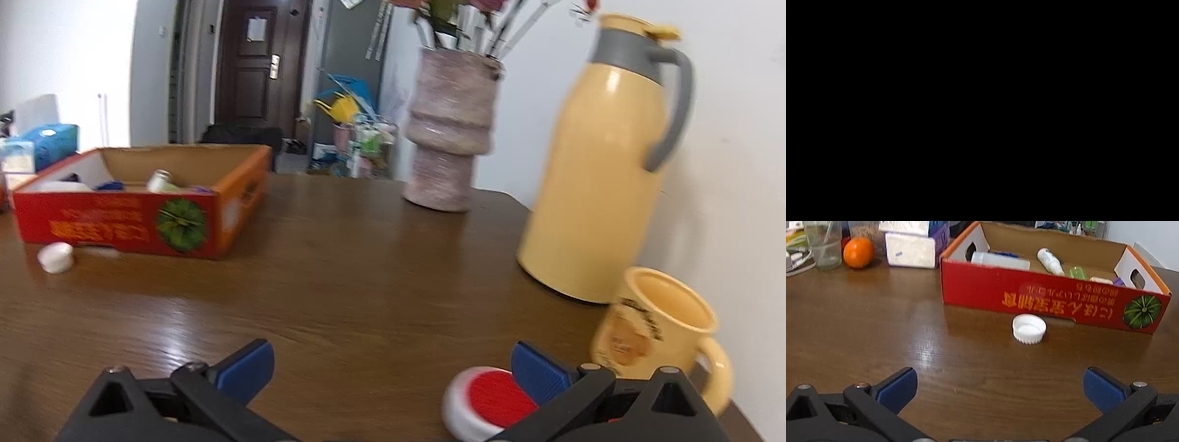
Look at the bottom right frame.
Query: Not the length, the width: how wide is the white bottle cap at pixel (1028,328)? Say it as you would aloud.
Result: Four centimetres
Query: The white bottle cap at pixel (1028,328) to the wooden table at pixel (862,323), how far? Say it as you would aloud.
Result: Twenty-two centimetres
